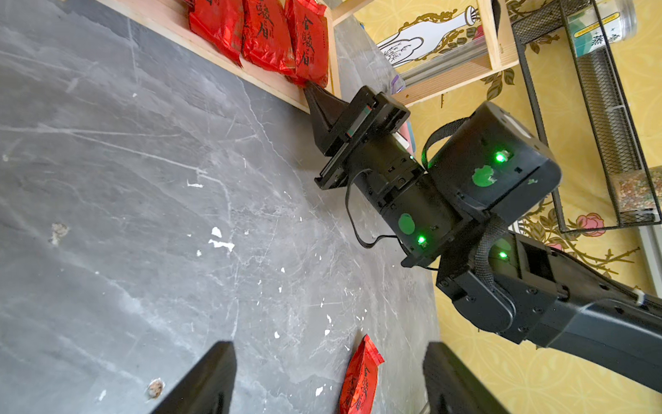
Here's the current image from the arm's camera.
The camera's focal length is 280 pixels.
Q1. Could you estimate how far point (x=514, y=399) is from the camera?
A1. 65.6 cm

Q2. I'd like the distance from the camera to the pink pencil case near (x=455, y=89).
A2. no pink pencil case in this image

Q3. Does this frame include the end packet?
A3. yes

